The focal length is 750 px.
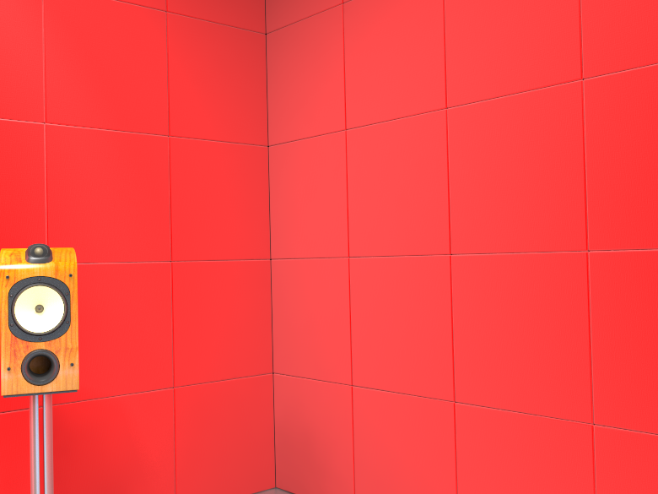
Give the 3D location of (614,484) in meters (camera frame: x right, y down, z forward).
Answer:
(0.80, 0.67, 2.13)

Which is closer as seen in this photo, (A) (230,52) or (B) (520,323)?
(B) (520,323)

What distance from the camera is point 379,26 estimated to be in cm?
280

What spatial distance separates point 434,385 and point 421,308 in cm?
27

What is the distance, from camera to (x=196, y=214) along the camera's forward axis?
3.04 m

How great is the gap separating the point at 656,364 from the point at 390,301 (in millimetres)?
986

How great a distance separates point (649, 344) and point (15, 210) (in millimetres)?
2051

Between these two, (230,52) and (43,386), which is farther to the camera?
(230,52)

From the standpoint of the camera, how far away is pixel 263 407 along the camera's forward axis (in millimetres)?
3246

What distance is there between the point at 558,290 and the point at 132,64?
5.83 ft

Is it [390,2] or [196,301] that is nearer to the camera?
[390,2]

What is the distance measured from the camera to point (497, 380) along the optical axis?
242 cm

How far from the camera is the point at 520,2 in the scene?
7.70 feet

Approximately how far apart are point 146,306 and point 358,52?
128 cm

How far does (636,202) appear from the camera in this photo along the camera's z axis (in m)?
2.08

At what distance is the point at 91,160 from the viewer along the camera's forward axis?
2745 mm

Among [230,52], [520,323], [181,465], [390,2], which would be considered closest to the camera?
[520,323]

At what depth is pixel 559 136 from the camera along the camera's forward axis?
225cm

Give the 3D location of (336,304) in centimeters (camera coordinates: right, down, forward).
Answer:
(3, 23, 298)

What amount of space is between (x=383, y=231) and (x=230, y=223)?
0.72 m

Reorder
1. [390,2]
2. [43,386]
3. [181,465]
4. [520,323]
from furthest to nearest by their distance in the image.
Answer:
1. [181,465]
2. [390,2]
3. [520,323]
4. [43,386]

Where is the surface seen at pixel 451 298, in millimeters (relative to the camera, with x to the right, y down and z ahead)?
(417, 175, 2556)

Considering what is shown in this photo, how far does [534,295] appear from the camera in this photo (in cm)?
232
